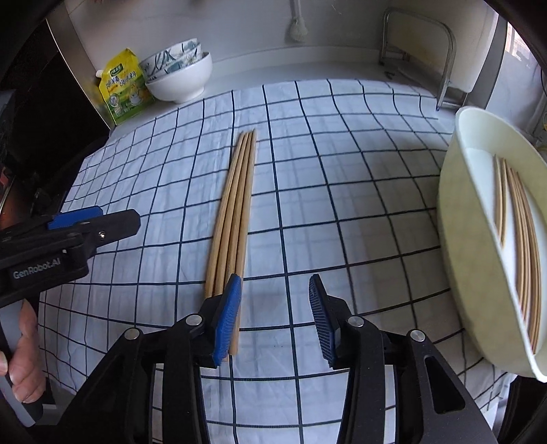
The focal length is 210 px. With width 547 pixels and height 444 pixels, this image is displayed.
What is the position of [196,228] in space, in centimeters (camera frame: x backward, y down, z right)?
(-18.6, -0.4, -7.2)

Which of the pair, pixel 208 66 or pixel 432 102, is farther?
pixel 208 66

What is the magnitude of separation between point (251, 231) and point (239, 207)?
0.024 metres

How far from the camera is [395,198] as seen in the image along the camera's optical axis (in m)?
0.170

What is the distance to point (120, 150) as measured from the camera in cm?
27.9

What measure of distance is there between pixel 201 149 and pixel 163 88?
0.594 ft

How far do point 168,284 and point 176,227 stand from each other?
0.056 meters

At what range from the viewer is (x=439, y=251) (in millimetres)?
141

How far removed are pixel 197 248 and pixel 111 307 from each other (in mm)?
121

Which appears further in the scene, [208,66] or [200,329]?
[208,66]

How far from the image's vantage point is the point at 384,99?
228 millimetres

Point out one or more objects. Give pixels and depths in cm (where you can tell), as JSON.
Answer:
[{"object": "white basin", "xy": [455, 260]}, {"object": "bundled chopsticks", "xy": [236, 205], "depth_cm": 18.3}]

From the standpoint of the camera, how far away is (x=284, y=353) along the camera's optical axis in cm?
13.0

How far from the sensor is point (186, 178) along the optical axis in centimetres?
21.7

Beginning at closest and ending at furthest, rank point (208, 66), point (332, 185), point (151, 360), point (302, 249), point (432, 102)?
point (151, 360) < point (302, 249) < point (332, 185) < point (432, 102) < point (208, 66)

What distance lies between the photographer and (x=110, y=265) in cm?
18.2

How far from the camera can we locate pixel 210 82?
13.84 inches

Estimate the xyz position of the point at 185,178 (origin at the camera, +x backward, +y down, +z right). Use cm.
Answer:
(-21.8, -6.2, -10.2)
